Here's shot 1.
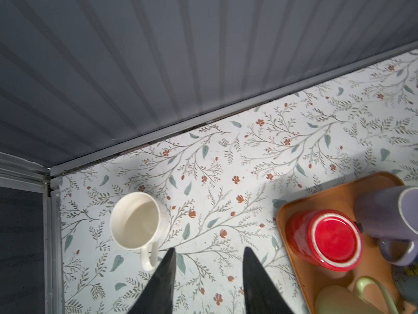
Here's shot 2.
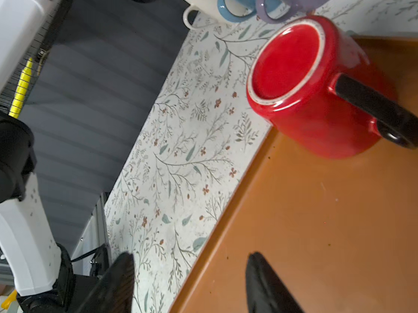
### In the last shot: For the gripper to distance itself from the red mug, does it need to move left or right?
left

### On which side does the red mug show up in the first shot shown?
right

